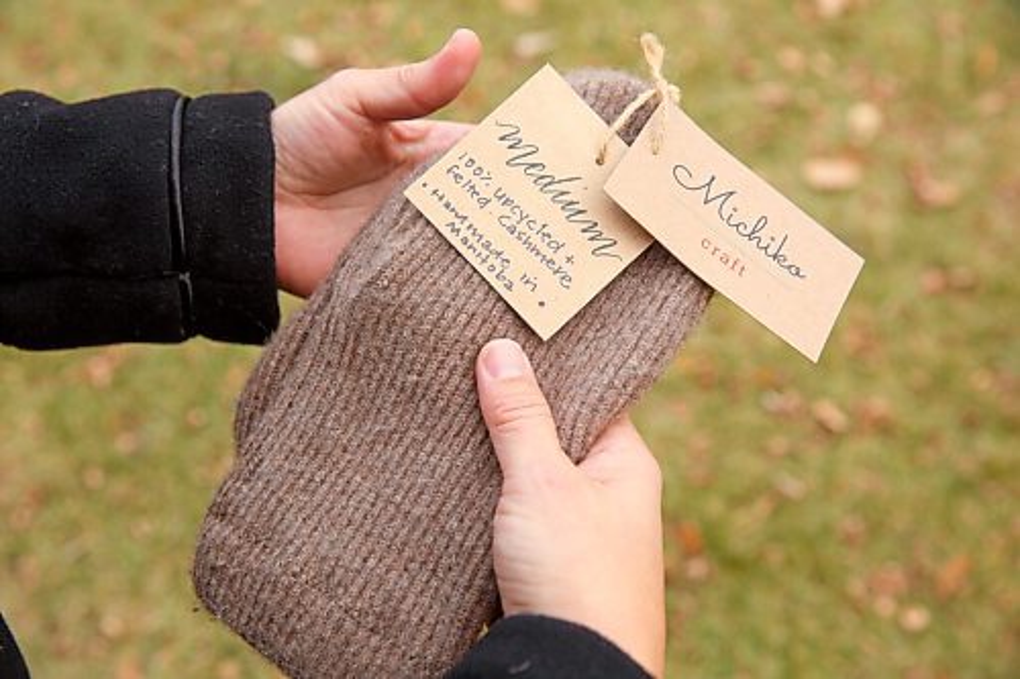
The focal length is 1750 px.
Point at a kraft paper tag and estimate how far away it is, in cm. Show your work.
Position in the image: (533, 202)
Edges: (506, 100), (566, 321)
Span in pixels = √((566 − 506)² + (321 − 100)²) = 229 px
Real span ≈ 8.2 cm
Depth = focal length × real span ÷ span in pixels = 1750 × 8.2 ÷ 229 = 62.7 cm
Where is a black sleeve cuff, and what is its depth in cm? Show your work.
Position in the image: (229, 217)
Edges: (225, 94), (235, 341)
Span in pixels = √((235 − 225)² + (341 − 94)²) = 247 px
Real span ≈ 9.7 cm
Depth = focal length × real span ÷ span in pixels = 1750 × 9.7 ÷ 247 = 68.7 cm
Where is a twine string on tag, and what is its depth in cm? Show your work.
Position in the image: (645, 96)
Edges: (604, 164), (664, 47)
Span in pixels = √((664 − 604)² + (164 − 47)²) = 131 px
Real span ≈ 4.5 cm
Depth = focal length × real span ÷ span in pixels = 1750 × 4.5 ÷ 131 = 60.1 cm
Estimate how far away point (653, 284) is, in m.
0.63
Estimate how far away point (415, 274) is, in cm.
63.0
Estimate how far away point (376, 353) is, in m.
0.64
